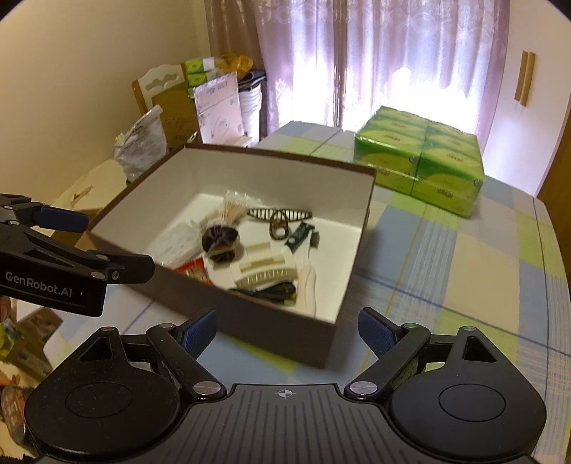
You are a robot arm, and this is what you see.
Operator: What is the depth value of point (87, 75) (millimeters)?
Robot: About 966 millimeters
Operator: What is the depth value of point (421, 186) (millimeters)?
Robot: About 440 millimeters
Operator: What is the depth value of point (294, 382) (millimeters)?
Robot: About 264 millimeters
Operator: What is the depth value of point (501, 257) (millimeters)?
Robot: About 354 millimeters
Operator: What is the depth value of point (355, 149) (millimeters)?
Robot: About 471 millimeters
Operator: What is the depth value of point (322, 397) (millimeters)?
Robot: About 55 millimeters
